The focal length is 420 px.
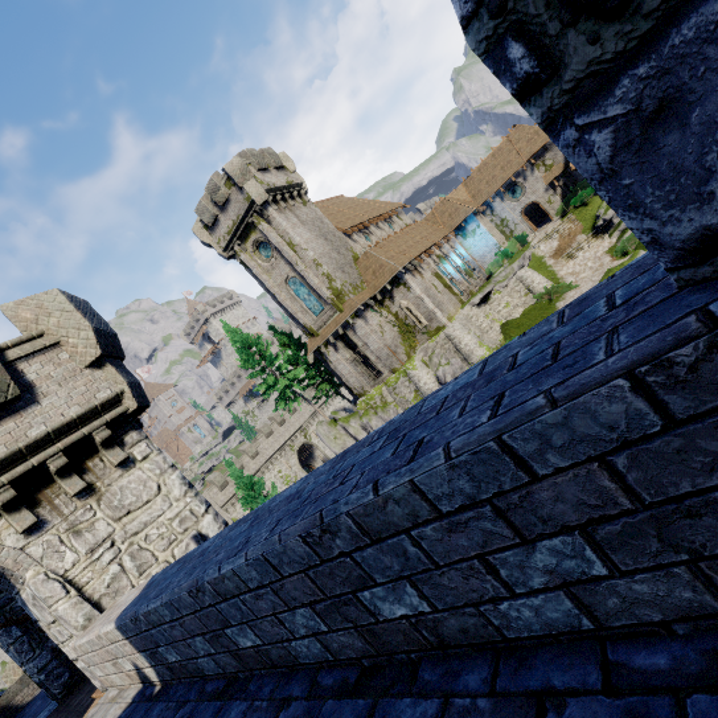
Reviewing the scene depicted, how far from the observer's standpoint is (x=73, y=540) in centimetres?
774

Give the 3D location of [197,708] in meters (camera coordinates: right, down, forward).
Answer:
(-1.57, 3.38, 3.90)

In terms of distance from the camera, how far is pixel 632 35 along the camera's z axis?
3.77ft

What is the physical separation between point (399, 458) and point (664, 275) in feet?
4.24

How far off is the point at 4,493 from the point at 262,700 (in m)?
6.88

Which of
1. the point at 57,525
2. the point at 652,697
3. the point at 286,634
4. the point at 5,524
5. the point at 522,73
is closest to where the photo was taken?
the point at 522,73

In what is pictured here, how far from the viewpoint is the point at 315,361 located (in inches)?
1716

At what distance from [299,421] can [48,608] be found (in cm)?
5456

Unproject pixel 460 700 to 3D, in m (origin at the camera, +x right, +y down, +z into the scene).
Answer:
(0.49, 1.65, 2.02)

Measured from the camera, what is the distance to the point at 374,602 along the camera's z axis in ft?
7.78

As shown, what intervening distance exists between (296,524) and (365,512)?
62 centimetres

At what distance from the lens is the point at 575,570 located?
169cm

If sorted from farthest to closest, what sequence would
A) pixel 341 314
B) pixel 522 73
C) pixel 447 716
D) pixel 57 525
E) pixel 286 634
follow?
pixel 341 314 > pixel 57 525 > pixel 286 634 > pixel 447 716 > pixel 522 73

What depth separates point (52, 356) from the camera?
8.87m

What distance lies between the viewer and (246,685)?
142 inches

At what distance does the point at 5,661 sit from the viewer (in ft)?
122

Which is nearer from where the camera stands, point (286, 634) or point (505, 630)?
point (505, 630)

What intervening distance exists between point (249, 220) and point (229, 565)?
3314 cm

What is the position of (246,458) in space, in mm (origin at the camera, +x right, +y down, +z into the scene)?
(-14403, 12666, 52602)

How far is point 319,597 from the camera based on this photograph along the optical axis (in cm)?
261

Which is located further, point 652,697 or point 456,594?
point 456,594

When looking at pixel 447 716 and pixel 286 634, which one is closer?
pixel 447 716

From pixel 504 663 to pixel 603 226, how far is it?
39.7m
